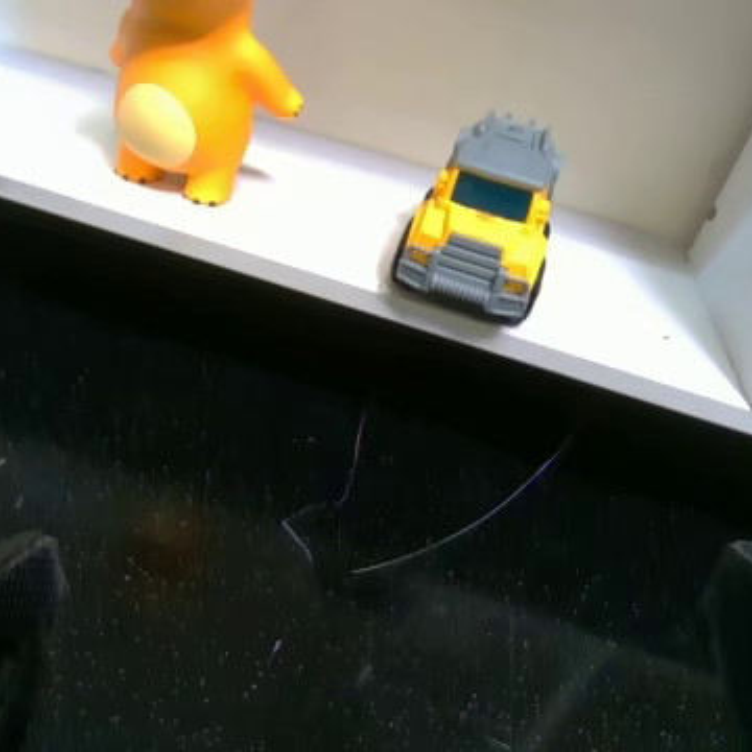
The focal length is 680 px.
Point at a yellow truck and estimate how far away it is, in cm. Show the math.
Location: (468, 262)
Edge pixels: (429, 194), (548, 233)
Span in pixels = √((548 − 429)² + (233 − 194)²) = 125 px
Actual span ≈ 5.1 cm
Depth = focal length × actual span / span in pixels = 680 × 5.1 / 125 = 27.7 cm
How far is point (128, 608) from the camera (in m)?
0.255
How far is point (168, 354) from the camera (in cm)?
39.0
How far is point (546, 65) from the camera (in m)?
0.409
